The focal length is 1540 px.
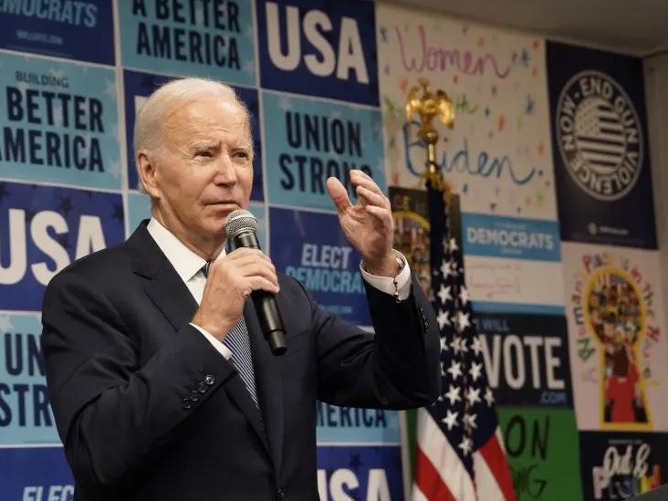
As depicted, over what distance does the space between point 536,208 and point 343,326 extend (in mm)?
3659

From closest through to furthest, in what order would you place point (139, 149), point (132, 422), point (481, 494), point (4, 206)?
point (132, 422), point (139, 149), point (4, 206), point (481, 494)

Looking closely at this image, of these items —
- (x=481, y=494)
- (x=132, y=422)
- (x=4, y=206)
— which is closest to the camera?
(x=132, y=422)

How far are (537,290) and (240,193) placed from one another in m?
3.76

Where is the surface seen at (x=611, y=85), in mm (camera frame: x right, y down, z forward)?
(1185, -704, 6611)

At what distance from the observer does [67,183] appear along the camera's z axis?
482 centimetres

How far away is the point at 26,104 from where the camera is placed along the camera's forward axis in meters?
4.75

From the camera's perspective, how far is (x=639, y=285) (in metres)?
6.49

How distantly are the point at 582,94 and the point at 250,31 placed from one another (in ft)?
5.60

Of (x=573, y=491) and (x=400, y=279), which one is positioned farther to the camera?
(x=573, y=491)

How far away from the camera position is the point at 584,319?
6221 mm

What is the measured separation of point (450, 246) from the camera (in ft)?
18.3

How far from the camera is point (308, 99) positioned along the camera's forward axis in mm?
5527

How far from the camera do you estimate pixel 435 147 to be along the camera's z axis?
18.9ft

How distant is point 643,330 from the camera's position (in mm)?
6449

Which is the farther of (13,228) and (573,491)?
(573,491)

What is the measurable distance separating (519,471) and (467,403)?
20.6 inches

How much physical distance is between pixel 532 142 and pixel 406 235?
2.96ft

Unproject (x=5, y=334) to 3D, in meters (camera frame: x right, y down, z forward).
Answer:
(-0.98, 0.25, 4.58)

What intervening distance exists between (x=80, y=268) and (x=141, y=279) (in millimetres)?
97

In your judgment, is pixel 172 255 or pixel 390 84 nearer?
pixel 172 255

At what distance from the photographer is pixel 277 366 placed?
2.40 m

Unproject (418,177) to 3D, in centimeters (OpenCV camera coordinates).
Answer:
(32, -27, 578)
